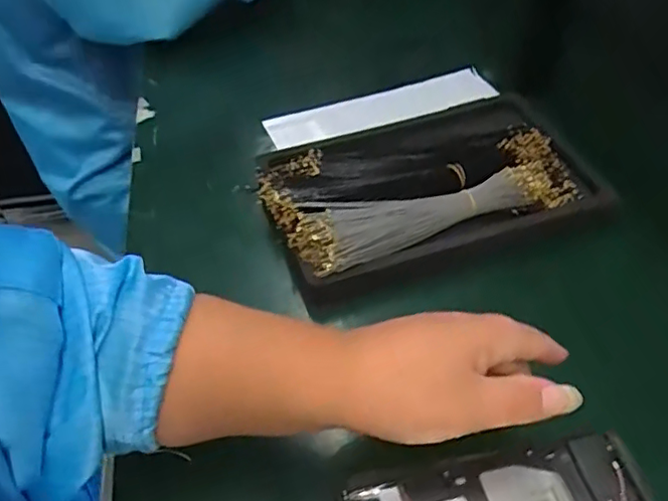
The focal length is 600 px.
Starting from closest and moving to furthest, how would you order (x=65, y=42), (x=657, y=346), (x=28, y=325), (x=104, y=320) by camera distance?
(x=28, y=325)
(x=104, y=320)
(x=657, y=346)
(x=65, y=42)

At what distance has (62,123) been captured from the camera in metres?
0.790

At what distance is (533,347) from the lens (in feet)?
0.994

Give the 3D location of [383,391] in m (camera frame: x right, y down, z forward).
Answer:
(0.022, 0.063, 0.268)

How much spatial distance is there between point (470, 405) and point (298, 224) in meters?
0.195

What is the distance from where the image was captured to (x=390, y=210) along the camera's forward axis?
432 millimetres

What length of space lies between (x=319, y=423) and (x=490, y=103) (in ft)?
1.226

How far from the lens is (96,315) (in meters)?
0.267

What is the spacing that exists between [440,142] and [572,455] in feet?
0.931

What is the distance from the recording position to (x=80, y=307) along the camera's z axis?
266 mm

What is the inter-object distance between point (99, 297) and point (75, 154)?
63.7 centimetres

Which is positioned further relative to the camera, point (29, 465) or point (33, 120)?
point (33, 120)

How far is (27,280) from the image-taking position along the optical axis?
0.245 meters

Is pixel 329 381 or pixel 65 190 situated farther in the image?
pixel 65 190

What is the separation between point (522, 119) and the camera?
20.92 inches

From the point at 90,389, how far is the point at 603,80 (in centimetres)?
60.0

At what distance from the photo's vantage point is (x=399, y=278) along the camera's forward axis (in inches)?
16.77

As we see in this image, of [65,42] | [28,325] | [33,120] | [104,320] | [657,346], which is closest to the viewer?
[28,325]

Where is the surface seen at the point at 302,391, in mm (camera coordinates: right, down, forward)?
(-14, 62, 266)

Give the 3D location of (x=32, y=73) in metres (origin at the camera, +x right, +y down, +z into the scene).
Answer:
(-0.362, -0.212, 0.724)

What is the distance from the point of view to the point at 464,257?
1.434 ft

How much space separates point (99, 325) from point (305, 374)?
0.094 m

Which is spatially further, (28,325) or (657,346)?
(657,346)
